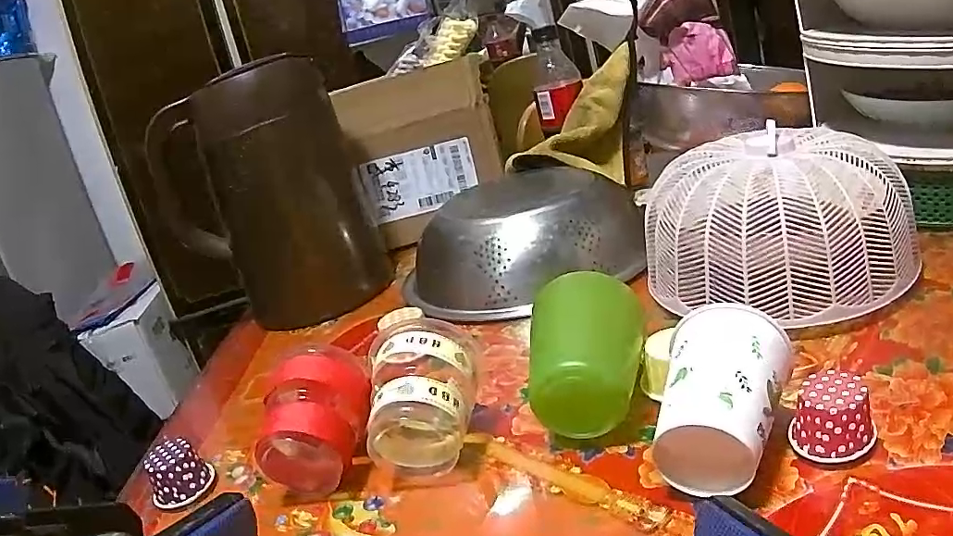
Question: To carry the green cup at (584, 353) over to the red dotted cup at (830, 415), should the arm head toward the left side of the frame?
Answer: no

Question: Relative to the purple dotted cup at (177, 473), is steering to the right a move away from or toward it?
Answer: away from

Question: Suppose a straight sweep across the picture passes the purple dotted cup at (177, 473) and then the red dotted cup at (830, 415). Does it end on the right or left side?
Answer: right

